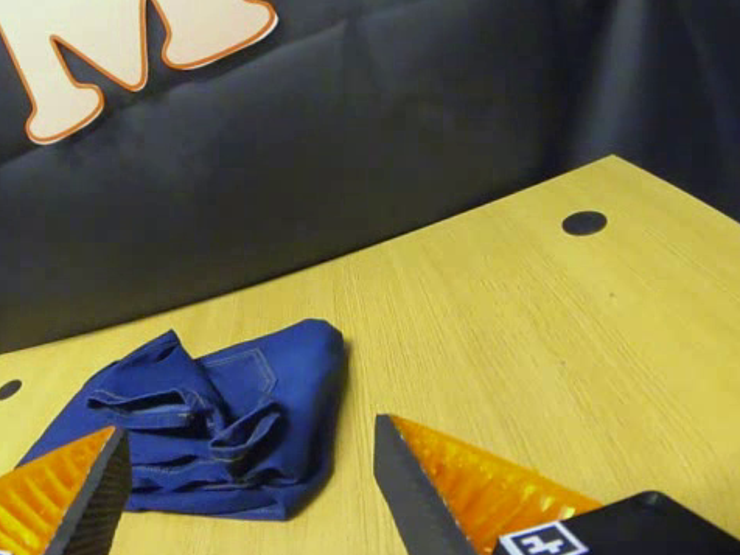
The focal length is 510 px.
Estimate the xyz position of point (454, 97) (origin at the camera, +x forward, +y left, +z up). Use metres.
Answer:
(0.655, -0.129, 0.276)

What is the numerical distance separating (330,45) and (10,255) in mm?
597

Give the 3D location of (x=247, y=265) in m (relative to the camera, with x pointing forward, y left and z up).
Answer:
(0.727, 0.179, 0.020)

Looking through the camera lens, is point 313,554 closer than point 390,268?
Yes

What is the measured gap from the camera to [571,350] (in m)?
0.45

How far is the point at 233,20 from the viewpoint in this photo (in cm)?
54.3

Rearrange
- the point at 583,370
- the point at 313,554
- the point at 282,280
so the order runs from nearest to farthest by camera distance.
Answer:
the point at 313,554
the point at 583,370
the point at 282,280

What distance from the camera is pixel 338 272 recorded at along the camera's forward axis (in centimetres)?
72.0

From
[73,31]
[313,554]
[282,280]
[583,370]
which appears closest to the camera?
[313,554]

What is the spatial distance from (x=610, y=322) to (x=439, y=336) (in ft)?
0.61

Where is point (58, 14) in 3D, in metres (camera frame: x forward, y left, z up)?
(0.481, 0.394, 0.393)

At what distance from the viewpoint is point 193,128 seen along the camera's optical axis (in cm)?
60.3

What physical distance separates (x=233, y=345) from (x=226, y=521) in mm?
254

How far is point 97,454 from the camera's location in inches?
4.84

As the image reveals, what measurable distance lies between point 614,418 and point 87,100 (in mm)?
724

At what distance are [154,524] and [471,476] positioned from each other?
1.282 feet

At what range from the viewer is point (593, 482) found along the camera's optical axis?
323 mm

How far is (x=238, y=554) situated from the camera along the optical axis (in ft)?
1.12

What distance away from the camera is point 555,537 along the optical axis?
0.09 meters

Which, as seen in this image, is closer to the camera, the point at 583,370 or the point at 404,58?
the point at 583,370

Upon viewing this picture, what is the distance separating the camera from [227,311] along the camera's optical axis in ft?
2.33

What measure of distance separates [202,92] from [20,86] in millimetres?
265
